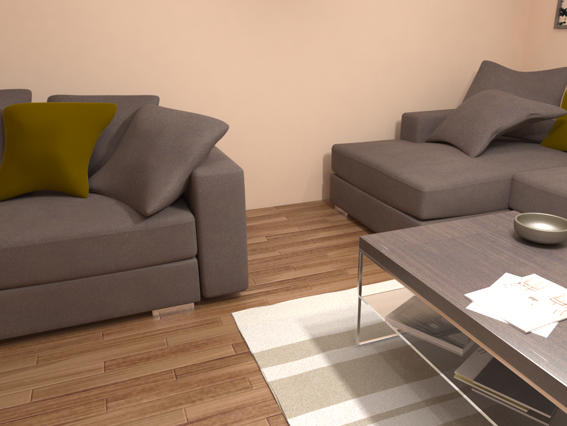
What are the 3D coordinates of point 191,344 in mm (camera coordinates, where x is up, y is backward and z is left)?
(-627, -2340, 437)

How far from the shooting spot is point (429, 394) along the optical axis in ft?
6.51

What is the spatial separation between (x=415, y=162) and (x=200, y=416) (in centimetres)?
213

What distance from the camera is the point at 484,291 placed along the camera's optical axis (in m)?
1.64

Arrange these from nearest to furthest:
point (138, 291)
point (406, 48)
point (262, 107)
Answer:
point (138, 291) → point (262, 107) → point (406, 48)

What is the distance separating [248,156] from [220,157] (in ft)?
4.39

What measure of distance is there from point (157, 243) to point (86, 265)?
342 mm

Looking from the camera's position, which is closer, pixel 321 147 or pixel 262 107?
pixel 262 107

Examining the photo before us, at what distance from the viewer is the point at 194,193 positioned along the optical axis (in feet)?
8.00

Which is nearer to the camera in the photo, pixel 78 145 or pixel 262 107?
pixel 78 145

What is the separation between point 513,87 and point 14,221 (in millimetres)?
3503

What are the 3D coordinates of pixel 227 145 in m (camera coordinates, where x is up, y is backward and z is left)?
(0.53, -3.90, 0.44)

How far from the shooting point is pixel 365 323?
2.48 meters

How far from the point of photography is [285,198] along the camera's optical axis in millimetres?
4232

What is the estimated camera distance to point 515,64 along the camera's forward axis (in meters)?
4.65

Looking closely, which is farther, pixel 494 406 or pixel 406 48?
pixel 406 48

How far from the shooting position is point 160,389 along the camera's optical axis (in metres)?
2.04

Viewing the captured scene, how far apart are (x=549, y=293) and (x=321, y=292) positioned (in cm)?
137

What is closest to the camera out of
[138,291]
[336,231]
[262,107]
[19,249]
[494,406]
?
[494,406]

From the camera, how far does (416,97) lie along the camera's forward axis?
438 cm

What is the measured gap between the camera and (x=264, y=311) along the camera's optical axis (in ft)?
8.50

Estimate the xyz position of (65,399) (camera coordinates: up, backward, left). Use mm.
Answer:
(-757, -1996, 886)

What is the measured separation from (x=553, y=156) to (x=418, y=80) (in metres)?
1.40
